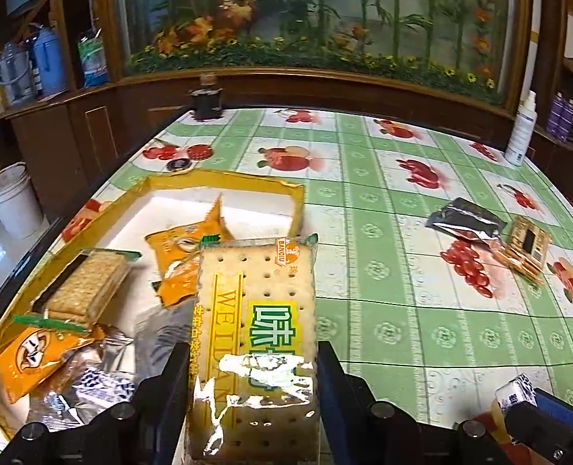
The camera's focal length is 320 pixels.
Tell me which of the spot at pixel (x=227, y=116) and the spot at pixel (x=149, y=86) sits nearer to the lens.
spot at pixel (x=227, y=116)
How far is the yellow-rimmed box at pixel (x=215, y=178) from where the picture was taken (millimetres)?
328
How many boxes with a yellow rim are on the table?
One
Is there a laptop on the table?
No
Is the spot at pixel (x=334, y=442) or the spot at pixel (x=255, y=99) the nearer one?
spot at pixel (x=334, y=442)
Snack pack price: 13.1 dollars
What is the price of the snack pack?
The snack pack costs 13.1 dollars.
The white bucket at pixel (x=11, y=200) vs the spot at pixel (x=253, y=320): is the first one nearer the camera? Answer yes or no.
No
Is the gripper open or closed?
Closed around a package
